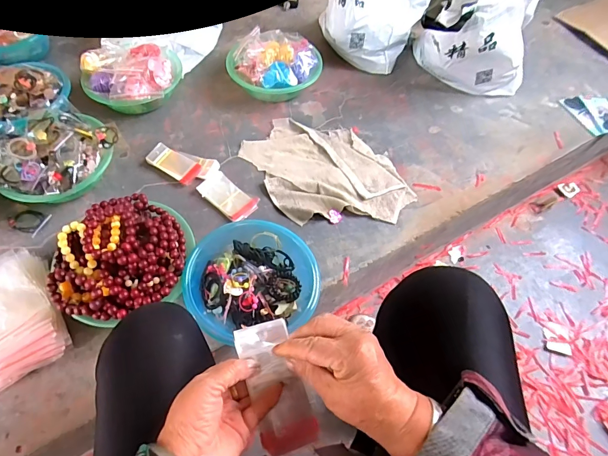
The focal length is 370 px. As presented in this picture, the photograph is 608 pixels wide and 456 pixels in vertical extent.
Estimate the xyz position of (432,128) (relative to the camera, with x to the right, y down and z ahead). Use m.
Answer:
(0.322, -0.252, 0.988)

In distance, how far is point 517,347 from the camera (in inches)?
35.18

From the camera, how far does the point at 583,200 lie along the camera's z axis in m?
1.17

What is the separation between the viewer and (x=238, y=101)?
969mm

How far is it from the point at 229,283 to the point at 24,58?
882 mm

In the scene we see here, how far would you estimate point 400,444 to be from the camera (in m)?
0.31

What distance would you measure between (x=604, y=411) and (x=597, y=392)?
3.7 cm

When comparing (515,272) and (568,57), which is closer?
(515,272)

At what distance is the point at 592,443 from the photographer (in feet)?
2.60

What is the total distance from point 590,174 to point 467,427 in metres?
1.24

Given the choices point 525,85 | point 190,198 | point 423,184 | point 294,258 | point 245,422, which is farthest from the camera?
point 525,85

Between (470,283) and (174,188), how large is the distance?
0.60 meters

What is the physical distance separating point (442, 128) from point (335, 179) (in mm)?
352

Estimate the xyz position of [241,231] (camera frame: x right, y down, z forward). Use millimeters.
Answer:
(-120, 6, 694)

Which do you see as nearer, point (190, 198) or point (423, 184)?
point (190, 198)

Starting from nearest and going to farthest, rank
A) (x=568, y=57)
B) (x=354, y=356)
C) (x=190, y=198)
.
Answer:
(x=354, y=356), (x=190, y=198), (x=568, y=57)

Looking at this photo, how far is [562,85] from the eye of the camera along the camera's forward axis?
1135 millimetres

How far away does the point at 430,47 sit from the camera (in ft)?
3.35

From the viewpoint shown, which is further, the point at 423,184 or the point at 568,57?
the point at 568,57

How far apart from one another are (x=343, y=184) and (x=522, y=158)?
1.494 feet

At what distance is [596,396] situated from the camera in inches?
33.24

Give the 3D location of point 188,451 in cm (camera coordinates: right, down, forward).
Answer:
(-9.2, 17.7, 28.8)

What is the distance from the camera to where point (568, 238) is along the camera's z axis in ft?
3.56
